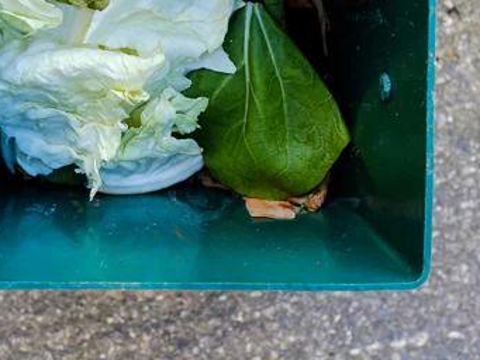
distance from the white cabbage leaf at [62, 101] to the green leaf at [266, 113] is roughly 0.111m
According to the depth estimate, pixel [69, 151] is 0.655m from the camera.
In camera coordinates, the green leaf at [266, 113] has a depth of 0.655m.
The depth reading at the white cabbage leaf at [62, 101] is 0.633m.
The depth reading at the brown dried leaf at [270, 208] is 0.667m.
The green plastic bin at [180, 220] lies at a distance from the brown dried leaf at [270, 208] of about 0.052m.
